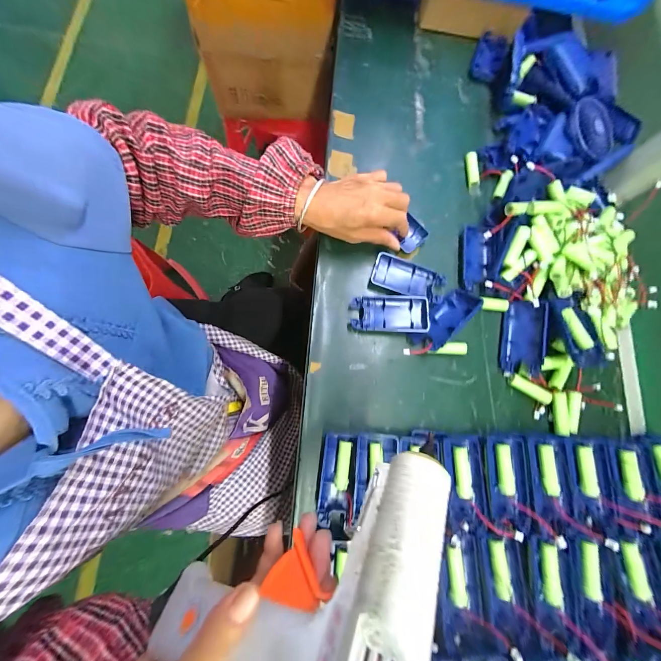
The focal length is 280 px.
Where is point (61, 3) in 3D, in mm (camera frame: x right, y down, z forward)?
(-1290, -1567, 1339)

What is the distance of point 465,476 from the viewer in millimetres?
299

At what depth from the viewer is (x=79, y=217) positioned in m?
0.226

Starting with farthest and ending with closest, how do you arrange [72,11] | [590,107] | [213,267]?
[72,11] > [213,267] > [590,107]

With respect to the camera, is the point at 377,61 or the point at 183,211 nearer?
the point at 183,211

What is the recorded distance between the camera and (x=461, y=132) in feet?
1.394

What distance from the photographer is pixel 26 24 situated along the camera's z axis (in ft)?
4.294

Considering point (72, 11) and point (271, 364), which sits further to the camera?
point (72, 11)

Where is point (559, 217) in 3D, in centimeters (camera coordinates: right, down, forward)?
(27.9, -13.8, 34.0)

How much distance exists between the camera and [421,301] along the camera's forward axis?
13.76 inches

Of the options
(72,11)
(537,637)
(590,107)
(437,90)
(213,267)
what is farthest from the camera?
(72,11)

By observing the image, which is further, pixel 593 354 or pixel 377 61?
pixel 377 61

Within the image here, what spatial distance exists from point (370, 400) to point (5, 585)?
0.996ft

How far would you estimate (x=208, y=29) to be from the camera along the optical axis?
1.734ft

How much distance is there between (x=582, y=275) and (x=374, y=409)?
0.295 m

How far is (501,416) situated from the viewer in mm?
341

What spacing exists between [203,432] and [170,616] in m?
0.189

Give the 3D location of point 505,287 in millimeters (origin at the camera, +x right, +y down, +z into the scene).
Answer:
(217, -53, 347)

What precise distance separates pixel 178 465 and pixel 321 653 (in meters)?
0.259

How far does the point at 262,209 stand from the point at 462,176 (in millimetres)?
300

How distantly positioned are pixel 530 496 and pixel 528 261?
272 millimetres

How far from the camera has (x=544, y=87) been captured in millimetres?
408

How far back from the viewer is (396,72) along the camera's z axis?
43.9 centimetres
